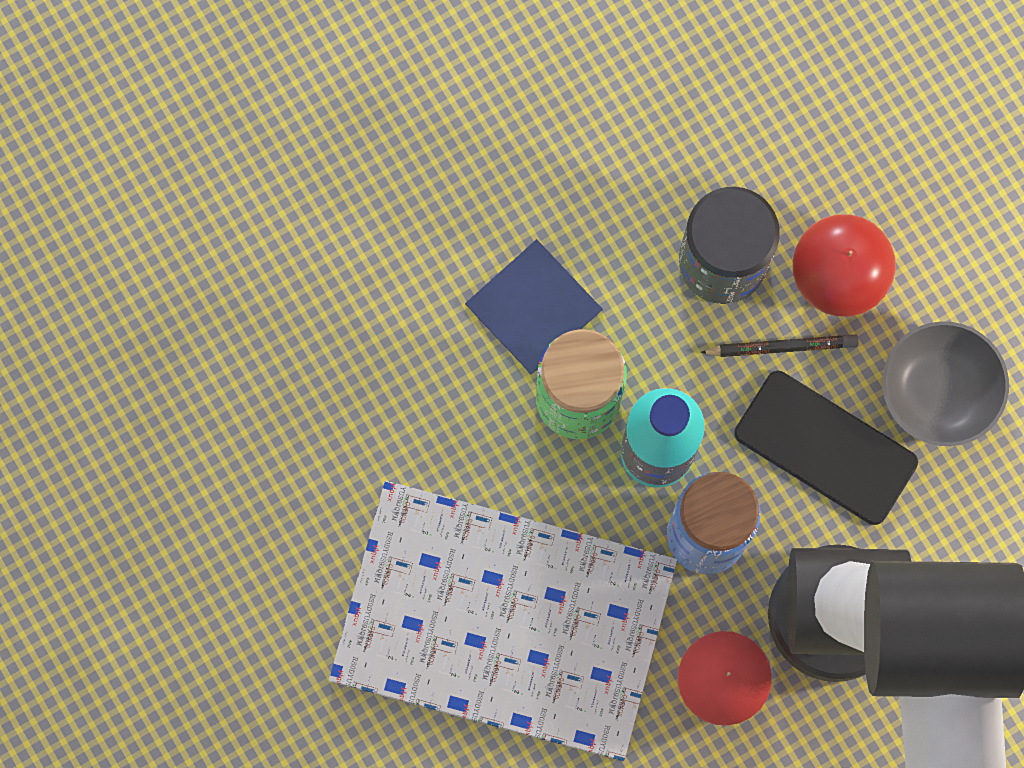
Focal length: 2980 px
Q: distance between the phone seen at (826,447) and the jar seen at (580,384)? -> Estimated: 0.24 m.
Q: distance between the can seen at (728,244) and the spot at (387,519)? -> Estimated: 0.35 m.
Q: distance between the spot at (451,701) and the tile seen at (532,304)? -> Estimated: 0.33 m.
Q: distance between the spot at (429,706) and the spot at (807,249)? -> Estimated: 0.48 m.
